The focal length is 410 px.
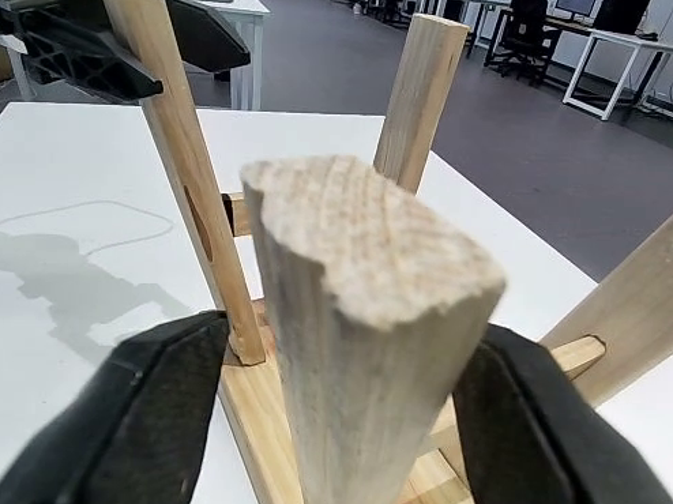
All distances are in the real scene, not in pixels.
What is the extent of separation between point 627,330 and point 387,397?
150 millimetres

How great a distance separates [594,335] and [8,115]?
0.812 m

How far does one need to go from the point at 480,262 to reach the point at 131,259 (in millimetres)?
403

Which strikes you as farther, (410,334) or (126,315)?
(126,315)

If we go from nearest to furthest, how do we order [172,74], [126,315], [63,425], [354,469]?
[63,425] → [354,469] → [172,74] → [126,315]

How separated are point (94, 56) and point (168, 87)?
0.031 m

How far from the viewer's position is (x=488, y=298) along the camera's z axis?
0.066 meters

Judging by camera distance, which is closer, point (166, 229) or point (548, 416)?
point (548, 416)

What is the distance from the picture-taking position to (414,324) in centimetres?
6.1

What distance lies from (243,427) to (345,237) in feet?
0.718

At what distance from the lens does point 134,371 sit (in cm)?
6.4

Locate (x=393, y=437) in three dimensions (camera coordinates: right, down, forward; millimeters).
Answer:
(12, 40, 86)

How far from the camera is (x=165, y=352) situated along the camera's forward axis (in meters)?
0.070

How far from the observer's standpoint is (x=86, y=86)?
0.659 ft

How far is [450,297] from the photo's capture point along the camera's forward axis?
6.2cm

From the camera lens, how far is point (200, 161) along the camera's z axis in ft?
0.686

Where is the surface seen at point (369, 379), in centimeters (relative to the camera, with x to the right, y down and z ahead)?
(0.6, 2.2, 6.8)

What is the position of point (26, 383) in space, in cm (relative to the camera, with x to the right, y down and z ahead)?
(-21.0, 8.9, 27.5)

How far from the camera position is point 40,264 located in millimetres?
378

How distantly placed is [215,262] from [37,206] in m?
0.342

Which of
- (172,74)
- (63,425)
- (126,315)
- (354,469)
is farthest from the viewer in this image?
(126,315)

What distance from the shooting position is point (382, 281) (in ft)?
0.208

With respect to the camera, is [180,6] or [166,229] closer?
[180,6]
